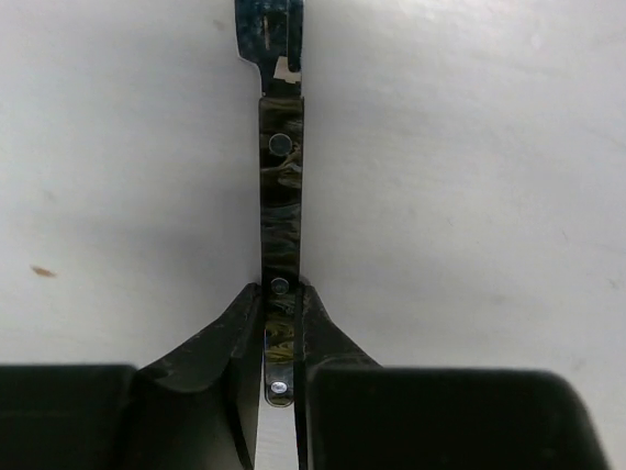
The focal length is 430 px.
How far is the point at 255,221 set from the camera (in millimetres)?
133

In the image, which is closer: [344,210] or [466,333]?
[344,210]

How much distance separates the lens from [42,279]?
14.2 centimetres

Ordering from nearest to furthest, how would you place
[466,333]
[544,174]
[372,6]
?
[372,6] < [544,174] < [466,333]

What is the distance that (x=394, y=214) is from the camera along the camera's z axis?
0.438 ft

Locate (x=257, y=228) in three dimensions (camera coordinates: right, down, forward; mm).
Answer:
(-17, -2, 135)

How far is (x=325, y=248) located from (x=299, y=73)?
0.178 feet

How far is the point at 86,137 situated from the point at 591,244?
15.7 centimetres

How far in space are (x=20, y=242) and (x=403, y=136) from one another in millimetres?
124

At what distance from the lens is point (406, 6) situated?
10.6 centimetres

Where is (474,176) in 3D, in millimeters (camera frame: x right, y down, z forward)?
(47, -17, 128)

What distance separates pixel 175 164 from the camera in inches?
4.87

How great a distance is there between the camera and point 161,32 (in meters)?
0.107

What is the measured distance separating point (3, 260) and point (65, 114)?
5.8cm

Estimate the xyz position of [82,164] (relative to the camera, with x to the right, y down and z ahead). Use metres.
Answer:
(-0.067, -0.021, 0.123)

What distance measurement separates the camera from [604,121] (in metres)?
0.121

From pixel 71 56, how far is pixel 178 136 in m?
0.033

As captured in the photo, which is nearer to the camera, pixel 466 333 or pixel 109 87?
pixel 109 87

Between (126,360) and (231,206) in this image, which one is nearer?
(231,206)

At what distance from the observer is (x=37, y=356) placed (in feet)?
0.519

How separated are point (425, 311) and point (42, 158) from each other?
131 millimetres

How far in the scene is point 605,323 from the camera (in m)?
0.156

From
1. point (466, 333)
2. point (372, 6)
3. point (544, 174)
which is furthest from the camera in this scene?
point (466, 333)
